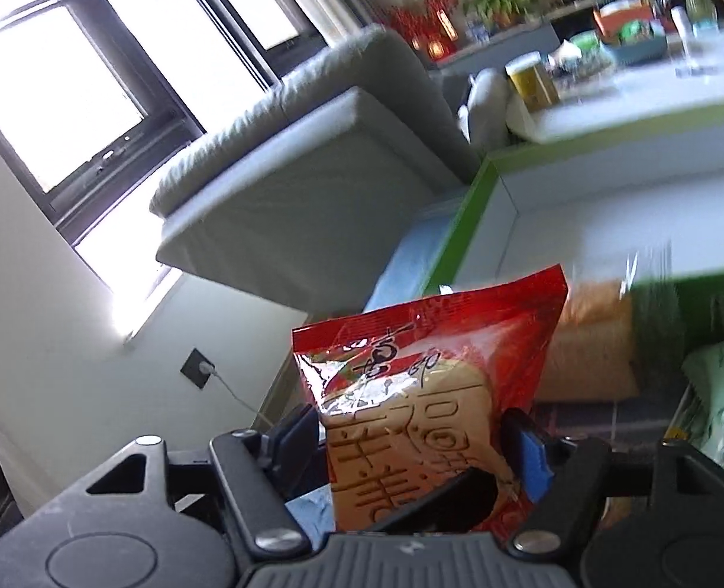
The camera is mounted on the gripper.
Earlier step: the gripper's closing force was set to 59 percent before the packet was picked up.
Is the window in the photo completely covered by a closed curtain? No, the window is uncovered and bright daylight is coming through it.
Could you estimate how far the wrapped bread loaf at pixel <592, 341> is from the camera (cm)? Digits only. 18.1
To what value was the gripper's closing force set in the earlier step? 59 percent
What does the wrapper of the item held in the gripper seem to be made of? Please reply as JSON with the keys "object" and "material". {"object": "wrapper", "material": "thin plastic film"}
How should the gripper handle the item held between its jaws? It should hold the packet with a gentle, steady grip so that the contents are not crushed and the wrapper does not tear.
I want to know how far the wrapped bread loaf at pixel <592, 341> is from pixel <230, 417>. Answer in cm. Digits only. 115.0
